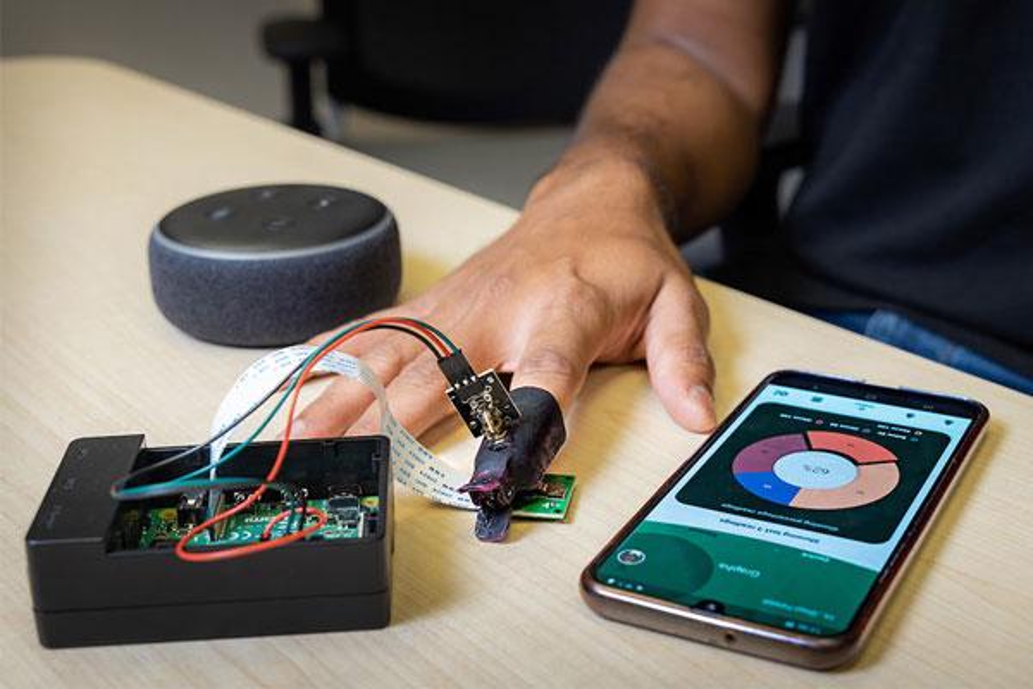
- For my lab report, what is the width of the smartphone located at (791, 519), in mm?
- For the smartphone located at (791, 519), the width is 82 millimetres.
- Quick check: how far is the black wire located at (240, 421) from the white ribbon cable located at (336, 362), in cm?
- The real-world distance between the black wire located at (240, 421) and the white ribbon cable located at (336, 362) is approximately 4 centimetres.
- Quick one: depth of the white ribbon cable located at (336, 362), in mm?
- Relative to the camera, the white ribbon cable located at (336, 362) sits at a depth of 546 millimetres.
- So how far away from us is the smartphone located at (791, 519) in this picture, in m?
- The smartphone located at (791, 519) appears at a camera distance of 0.52 metres.
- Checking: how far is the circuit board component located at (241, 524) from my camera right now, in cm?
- Measured from the camera, the circuit board component located at (241, 524) is 51 centimetres away.
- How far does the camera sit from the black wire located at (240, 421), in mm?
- The black wire located at (240, 421) is at a depth of 520 millimetres.
